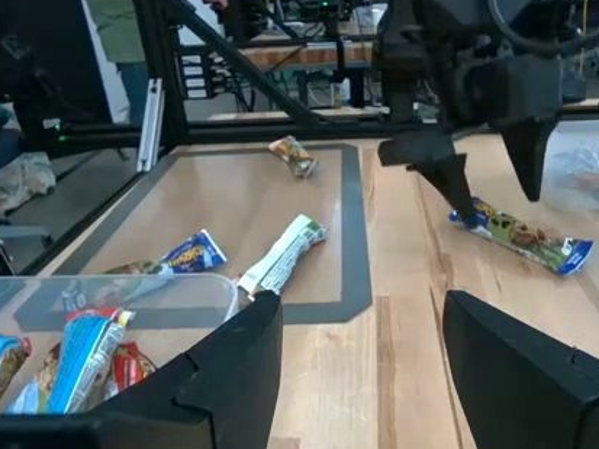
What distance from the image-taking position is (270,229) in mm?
496

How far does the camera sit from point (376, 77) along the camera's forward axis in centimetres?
73.8

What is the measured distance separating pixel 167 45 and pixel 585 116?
645mm

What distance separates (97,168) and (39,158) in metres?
0.439

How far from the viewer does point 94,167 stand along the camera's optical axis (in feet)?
11.286

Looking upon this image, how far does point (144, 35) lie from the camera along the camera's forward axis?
0.713 metres

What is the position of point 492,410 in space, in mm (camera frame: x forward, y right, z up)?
(80, 34, -33)

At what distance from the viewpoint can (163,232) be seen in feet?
1.690

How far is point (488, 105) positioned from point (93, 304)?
1.046 feet

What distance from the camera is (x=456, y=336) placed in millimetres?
95

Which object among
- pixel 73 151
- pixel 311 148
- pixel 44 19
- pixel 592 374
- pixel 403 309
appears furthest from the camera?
pixel 44 19

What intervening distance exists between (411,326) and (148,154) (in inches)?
20.00

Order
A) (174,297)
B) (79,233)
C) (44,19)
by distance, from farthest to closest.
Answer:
(44,19)
(79,233)
(174,297)

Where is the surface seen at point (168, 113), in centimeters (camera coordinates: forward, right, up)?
(76.2, -20.4, 17.5)

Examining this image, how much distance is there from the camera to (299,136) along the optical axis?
0.762 m

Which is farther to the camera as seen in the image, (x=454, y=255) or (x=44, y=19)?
(x=44, y=19)

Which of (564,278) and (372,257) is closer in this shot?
(564,278)

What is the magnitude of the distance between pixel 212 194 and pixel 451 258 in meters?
0.310

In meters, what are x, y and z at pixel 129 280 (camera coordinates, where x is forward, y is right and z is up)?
(0.289, -0.101, -0.034)

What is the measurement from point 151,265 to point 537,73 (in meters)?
0.338

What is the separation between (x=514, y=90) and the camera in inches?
13.12

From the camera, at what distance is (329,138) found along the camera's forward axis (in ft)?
2.484

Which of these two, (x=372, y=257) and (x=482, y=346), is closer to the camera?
(x=482, y=346)
